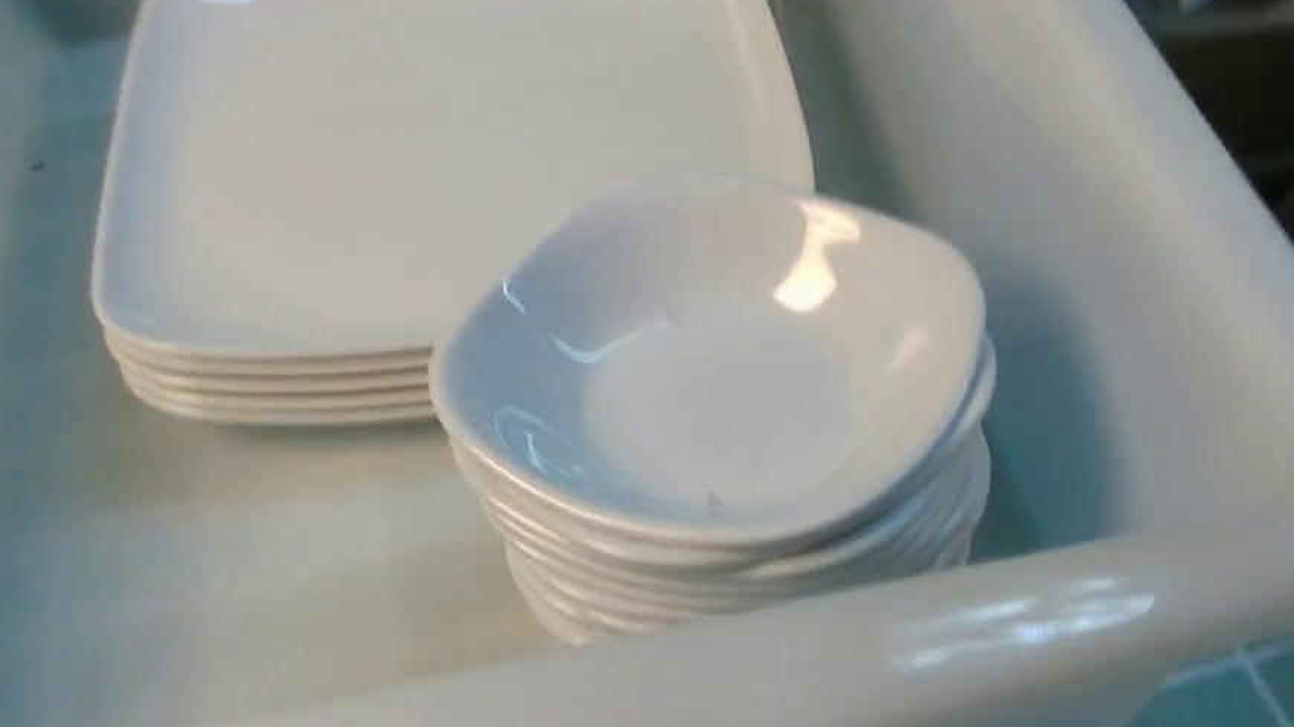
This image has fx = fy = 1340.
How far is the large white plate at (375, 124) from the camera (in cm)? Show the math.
Real size ≈ 23.7 cm
Edges: (109, 164), (809, 164)
Apparent size = 809 − 109 = 700 px
Depth = focal length × real size ÷ apparent size = 1340 × 23.7 ÷ 700 = 45.4 cm
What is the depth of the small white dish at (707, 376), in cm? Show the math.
Real size ≈ 12.1 cm
Edges: (486, 302), (951, 429)
Apparent size = √((951 − 486)² + (429 − 302)²) = 482 px
Depth = focal length × real size ÷ apparent size = 1340 × 12.1 ÷ 482 = 33.6 cm
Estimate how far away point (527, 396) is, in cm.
33.1
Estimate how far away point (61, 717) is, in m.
0.392
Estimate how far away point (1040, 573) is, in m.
0.256
